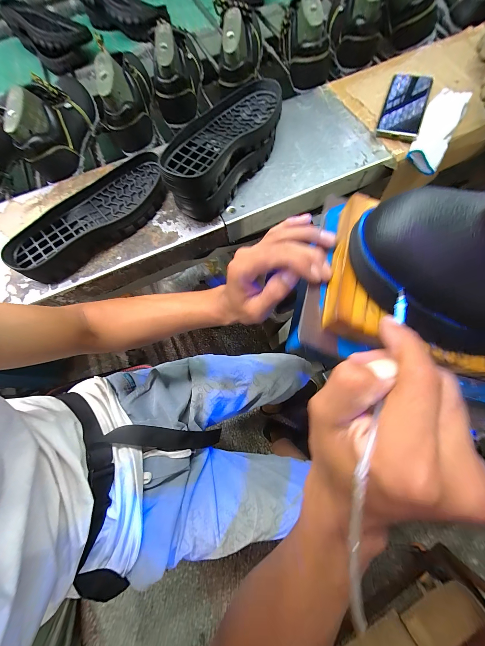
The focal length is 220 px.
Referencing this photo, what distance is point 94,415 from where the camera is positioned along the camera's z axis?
1.241 feet

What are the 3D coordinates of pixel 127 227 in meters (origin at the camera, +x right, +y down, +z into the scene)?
(-0.194, -0.161, 0.373)

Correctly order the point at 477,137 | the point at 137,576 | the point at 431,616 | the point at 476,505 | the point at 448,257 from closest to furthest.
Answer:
the point at 476,505 < the point at 448,257 < the point at 137,576 < the point at 477,137 < the point at 431,616

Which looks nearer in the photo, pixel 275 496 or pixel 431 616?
pixel 275 496

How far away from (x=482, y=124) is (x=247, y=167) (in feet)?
1.492

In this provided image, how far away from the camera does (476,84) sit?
1.417 ft

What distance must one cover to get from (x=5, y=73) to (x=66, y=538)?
3.786 feet

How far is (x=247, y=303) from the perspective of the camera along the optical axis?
0.239 m

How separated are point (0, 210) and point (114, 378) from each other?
0.378 metres

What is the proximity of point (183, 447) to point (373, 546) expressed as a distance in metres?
0.328

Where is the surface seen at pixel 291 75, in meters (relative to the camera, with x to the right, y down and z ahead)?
(0.116, -0.588, 0.525)

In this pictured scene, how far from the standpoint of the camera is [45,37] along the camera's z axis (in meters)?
0.540

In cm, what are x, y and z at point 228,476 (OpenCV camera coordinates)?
(-2.9, 30.6, 44.2)

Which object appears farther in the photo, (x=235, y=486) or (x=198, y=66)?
(x=198, y=66)

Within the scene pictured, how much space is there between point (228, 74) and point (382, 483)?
0.701m

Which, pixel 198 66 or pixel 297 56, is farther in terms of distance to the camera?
pixel 198 66

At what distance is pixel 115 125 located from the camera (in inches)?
16.85

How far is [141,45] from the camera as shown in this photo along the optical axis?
0.613 meters

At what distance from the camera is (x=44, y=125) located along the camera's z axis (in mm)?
407

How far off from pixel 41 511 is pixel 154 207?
45.3cm

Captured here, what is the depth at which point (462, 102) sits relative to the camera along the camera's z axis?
388mm

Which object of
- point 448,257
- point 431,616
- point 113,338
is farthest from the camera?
point 431,616

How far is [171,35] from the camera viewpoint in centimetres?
42.6
